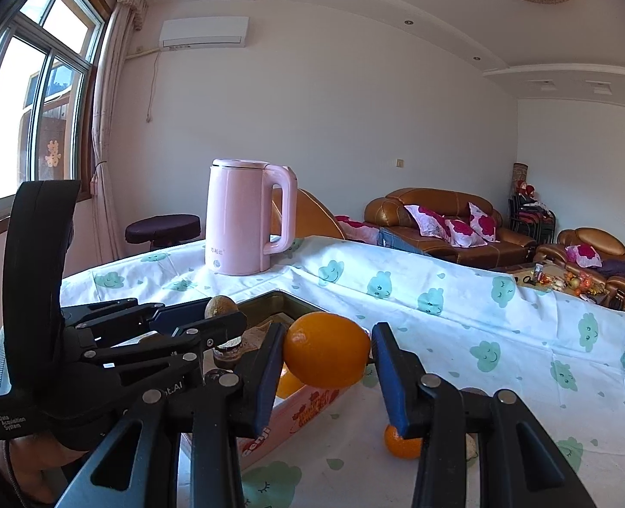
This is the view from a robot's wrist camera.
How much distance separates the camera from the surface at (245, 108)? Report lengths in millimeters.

approximately 2031 millimeters

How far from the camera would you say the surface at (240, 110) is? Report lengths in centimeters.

approximately 202.1 centimeters

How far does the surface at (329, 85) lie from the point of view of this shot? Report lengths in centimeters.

approximately 218.4 centimeters

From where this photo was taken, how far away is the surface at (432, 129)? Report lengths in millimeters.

approximately 2650 millimeters

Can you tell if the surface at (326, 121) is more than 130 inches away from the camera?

no

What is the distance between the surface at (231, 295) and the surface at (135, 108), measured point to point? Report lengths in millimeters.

approximately 2339 millimeters

